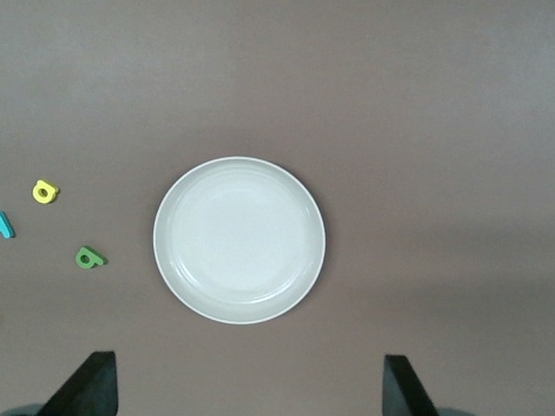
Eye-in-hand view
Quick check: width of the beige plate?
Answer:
Maybe 19.9 cm.
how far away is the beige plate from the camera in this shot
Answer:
About 54.1 cm.
